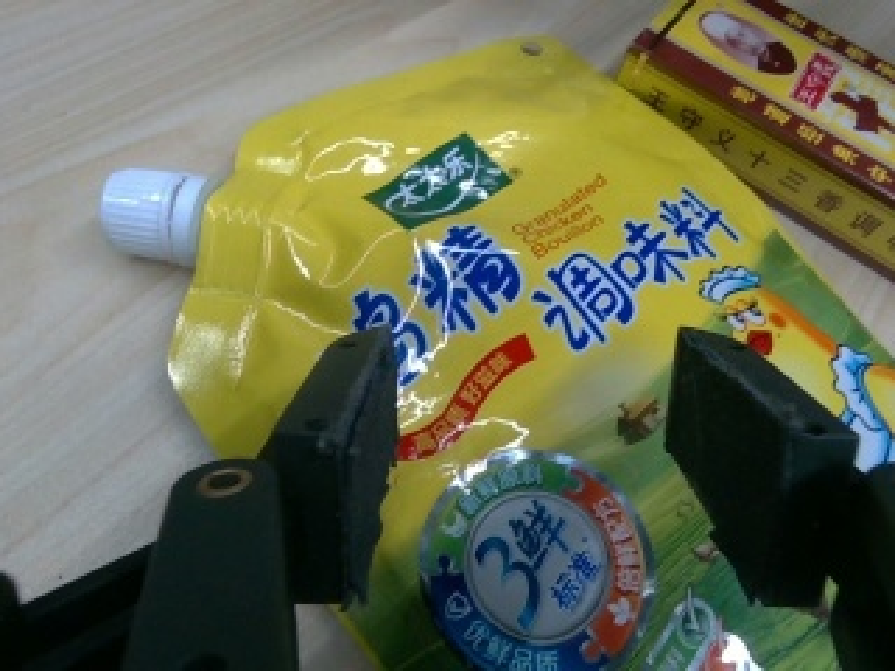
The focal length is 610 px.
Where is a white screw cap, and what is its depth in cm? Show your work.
Position in the image: (152, 199)
Edge pixels: (101, 199), (196, 222)
Size in pixels = √((196 − 101)² + (222 − 199)²) = 98 px
Real size ≈ 2.1 cm
Depth = focal length × real size ÷ size in pixels = 610 × 2.1 ÷ 98 = 13.1 cm
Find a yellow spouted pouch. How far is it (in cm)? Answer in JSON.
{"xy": [471, 205], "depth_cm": 14.6}
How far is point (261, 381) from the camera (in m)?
0.125
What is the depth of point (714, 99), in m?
0.173
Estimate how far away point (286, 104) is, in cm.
17.5
